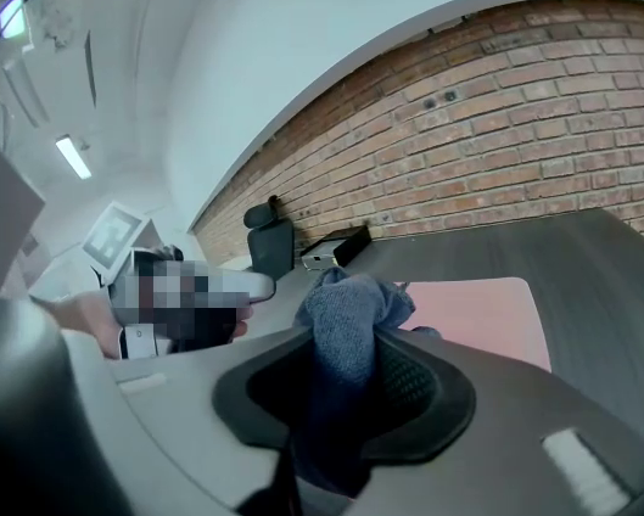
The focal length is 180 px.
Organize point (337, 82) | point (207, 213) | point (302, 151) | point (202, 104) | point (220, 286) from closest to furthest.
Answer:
point (220, 286) < point (337, 82) < point (302, 151) < point (202, 104) < point (207, 213)

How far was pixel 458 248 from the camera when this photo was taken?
17.17 inches

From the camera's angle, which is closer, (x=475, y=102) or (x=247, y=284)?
(x=247, y=284)

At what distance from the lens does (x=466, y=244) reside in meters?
0.435

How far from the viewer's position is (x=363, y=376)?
9.2 centimetres

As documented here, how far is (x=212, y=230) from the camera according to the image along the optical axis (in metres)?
2.466

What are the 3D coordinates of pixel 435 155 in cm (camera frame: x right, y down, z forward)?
(37.1, -33.6, 47.4)

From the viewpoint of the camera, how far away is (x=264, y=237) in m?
1.173

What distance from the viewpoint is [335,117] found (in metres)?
0.629

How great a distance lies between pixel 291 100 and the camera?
1.859 feet

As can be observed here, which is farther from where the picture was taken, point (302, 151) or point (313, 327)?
point (302, 151)

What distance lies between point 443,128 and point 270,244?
3.454 ft

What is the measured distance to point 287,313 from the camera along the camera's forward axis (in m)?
0.523

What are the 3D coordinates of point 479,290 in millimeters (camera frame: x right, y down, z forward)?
(299, 72, 279)

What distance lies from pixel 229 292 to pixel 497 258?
51.8cm

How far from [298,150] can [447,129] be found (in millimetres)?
688

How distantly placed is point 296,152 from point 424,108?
641 mm
